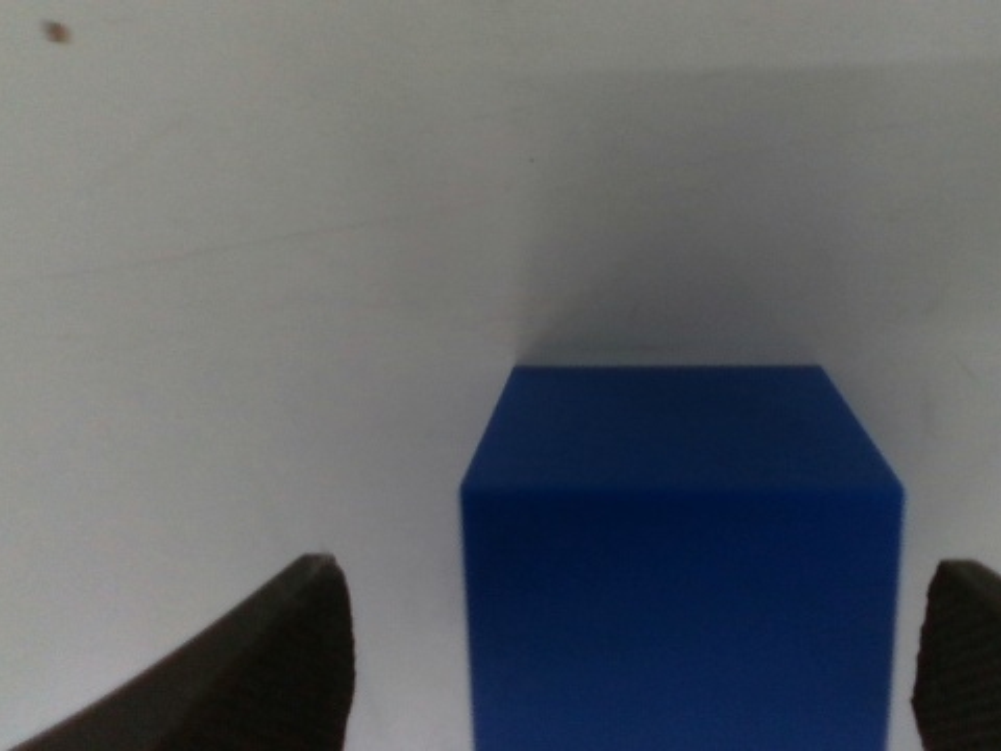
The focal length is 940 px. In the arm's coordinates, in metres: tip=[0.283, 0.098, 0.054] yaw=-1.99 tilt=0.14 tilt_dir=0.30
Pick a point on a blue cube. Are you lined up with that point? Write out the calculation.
Blue cube: pixel (678, 547)
Spot straight below the gripper: (637, 625)
Gap right in the picture ≈ 0.005 m
Gap up in the picture ≈ 0.010 m
Picture right, in the arm's axes = (cos(yaw), sin(yaw)) = (cos(-1.99), sin(-1.99)) = (-0.407, -0.913)
Picture up, in the arm's axes = (-sin(yaw), cos(yaw)) = (0.913, -0.407)
Move = gap right * picture right + gap up * picture up = 0.005 * (-0.407, -0.913) + 0.010 * (0.913, -0.407) = (0.007, -0.009) m
New position = tip + move = (0.283, 0.098) + (0.007, -0.009) = (0.290, 0.089) m
Distance to move = sqrt(0.007^2 + (-0.009)^2) = 0.011 m
Lined up (within 0.02 m)? 0.011 < 0.02, so yes
